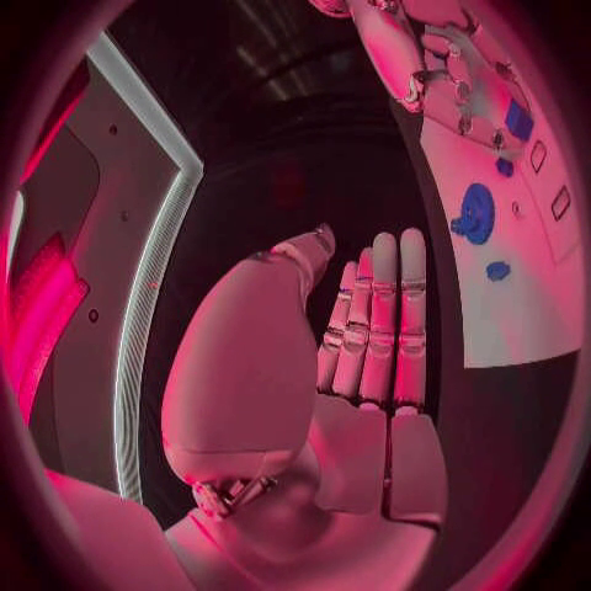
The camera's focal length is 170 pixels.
How far does the camera sit from pixel <174, 221> (inches)? 47.1 inches
Estimate the real-world distance between pixel <155, 249> and pixel <184, 197>. Measure in inches. 19.9 inches
Of the two, pixel <186, 198> and pixel <158, 239>, which is closest to the camera? Pixel <158, 239>
